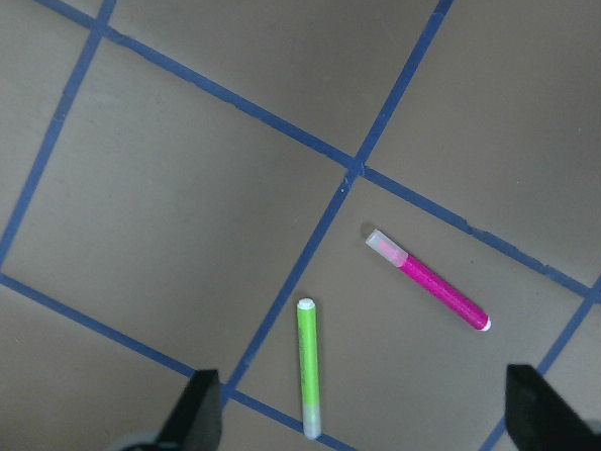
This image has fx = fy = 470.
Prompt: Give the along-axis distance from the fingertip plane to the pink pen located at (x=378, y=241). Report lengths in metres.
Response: 0.240 m.

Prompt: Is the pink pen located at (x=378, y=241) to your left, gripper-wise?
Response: No.

